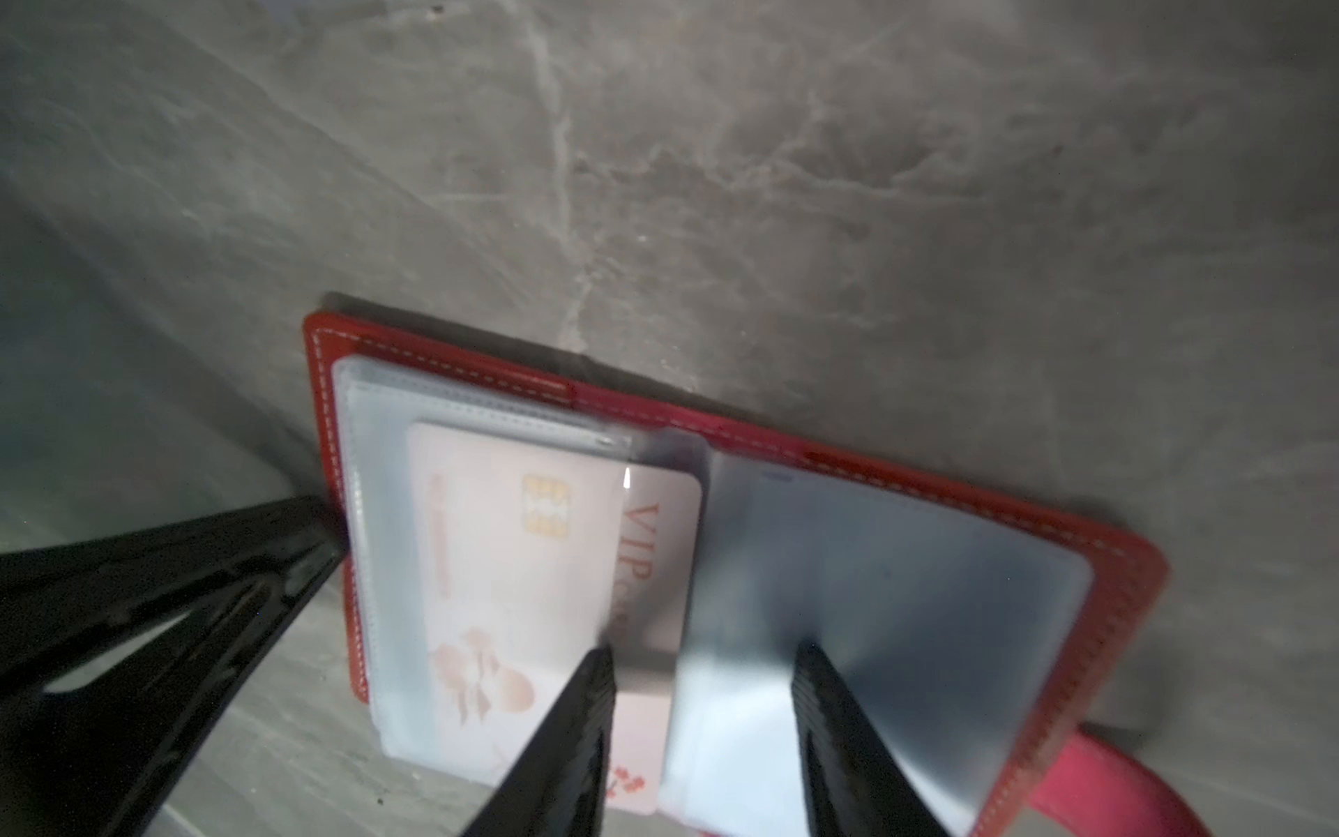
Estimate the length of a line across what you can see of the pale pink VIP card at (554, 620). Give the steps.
Actual span: about 5.7 cm
Opposite edges: (423, 601), (679, 639)
Span in pixels = sqrt((679 - 423)^2 + (639 - 601)^2) = 259 px
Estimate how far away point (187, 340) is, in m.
0.11
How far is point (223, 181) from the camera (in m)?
0.09
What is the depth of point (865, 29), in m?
0.06
